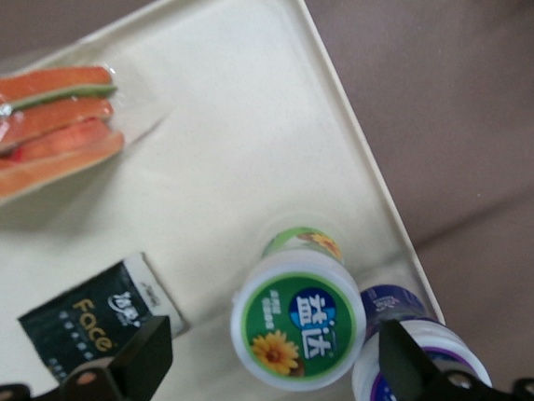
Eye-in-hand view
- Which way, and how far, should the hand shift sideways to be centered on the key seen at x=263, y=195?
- Not in this picture
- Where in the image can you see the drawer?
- Not in this picture
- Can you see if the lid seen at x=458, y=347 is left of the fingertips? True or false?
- False
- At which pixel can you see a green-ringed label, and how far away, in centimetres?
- x=299, y=320, 14.5 cm
